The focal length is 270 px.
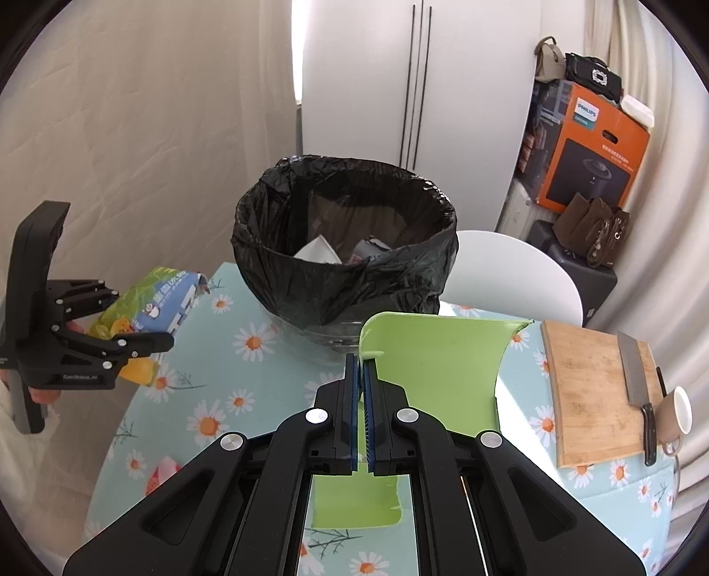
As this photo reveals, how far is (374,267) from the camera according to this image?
196 mm

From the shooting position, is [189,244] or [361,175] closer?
[361,175]

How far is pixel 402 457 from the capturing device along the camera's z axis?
2.54 inches

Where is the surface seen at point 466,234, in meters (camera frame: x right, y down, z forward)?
(0.207, -0.110, 0.465)

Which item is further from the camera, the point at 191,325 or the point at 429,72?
the point at 429,72

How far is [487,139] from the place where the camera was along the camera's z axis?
93.2 centimetres

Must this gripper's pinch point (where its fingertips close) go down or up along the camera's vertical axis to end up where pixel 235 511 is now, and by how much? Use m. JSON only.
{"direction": "down", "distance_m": 0.017}

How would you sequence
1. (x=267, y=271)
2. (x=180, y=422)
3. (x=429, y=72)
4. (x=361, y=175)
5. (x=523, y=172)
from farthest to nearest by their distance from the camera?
(x=523, y=172) → (x=429, y=72) → (x=361, y=175) → (x=180, y=422) → (x=267, y=271)

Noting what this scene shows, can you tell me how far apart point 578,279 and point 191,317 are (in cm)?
112.1

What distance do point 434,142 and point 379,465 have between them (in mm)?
1228

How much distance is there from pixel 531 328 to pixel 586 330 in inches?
5.07

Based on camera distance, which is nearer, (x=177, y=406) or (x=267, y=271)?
(x=267, y=271)

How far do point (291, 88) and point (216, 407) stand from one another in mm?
1183

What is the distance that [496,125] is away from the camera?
0.876 metres

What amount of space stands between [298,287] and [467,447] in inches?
7.06

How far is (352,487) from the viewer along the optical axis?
0.210 meters

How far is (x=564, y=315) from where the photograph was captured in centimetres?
40.5

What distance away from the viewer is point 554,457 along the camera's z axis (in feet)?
0.782

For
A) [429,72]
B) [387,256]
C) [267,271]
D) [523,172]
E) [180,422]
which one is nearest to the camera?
[387,256]

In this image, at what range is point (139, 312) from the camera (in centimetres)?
16.5

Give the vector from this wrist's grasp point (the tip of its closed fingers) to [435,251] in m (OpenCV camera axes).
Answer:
(0.064, -0.071, 0.082)

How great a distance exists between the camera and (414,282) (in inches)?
8.36

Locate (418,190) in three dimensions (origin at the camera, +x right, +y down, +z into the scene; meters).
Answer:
(0.084, -0.136, 0.332)

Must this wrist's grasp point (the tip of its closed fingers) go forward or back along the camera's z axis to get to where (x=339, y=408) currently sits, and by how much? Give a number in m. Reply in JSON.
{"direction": "back", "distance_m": 0.044}

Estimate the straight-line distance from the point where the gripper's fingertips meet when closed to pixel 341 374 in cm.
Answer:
21.6

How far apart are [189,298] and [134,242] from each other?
1.422 ft

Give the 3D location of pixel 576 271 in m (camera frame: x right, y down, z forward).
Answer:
(0.772, -0.078, 0.712)
